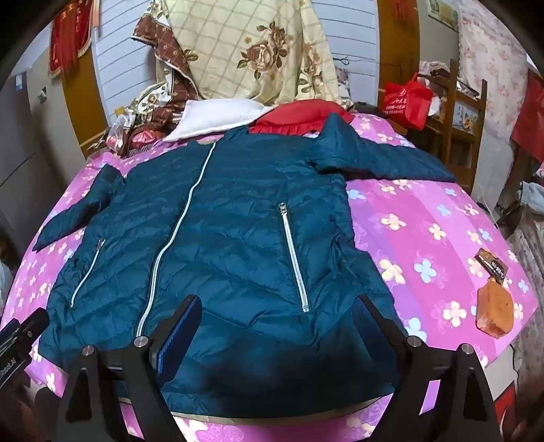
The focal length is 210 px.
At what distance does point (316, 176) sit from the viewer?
364 mm

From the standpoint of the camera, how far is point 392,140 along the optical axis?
57.4 centimetres

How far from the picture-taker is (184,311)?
3.64 inches

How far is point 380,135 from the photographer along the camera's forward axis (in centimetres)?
59.6

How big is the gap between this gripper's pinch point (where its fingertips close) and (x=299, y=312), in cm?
8.5

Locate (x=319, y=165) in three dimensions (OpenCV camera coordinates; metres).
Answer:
(0.088, -0.148, 0.385)

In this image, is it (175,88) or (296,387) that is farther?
(175,88)

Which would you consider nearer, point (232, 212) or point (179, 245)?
point (179, 245)

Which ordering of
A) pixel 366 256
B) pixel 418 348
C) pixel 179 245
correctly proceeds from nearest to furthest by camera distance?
pixel 418 348 < pixel 366 256 < pixel 179 245

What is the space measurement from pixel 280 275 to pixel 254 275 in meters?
0.029

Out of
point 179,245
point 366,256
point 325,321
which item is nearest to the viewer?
point 325,321

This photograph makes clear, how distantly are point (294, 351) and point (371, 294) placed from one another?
97mm

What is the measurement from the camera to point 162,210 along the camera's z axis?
340mm

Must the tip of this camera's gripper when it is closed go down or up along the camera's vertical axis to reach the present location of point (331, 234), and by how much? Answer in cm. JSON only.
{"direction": "up", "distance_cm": 4.5}

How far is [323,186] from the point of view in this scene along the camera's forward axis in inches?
12.41

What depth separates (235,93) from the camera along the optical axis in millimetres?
882

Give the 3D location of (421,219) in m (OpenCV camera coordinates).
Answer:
(0.272, -0.040, 0.316)

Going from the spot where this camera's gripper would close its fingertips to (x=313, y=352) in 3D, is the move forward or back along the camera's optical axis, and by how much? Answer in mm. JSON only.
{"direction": "forward", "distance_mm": 36}

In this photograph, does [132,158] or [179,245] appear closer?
[179,245]

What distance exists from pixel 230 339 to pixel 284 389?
6.8cm

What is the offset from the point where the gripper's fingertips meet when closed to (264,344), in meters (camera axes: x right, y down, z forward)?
(-0.010, 0.056, 0.044)

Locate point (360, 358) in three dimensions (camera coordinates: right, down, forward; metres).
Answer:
(0.078, 0.105, 0.156)

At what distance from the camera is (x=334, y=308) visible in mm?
197

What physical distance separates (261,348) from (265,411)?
0.060m

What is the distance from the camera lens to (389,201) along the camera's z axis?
356 millimetres

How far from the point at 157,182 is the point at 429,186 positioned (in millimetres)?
662

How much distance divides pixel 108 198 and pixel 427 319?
658 millimetres
